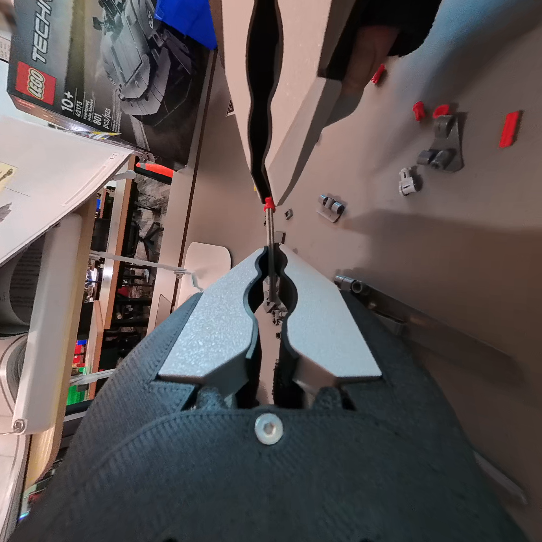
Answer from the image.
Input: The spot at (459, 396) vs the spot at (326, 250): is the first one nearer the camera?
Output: yes
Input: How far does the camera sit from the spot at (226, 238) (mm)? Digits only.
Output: 320
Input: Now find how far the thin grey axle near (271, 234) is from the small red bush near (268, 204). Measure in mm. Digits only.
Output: 18
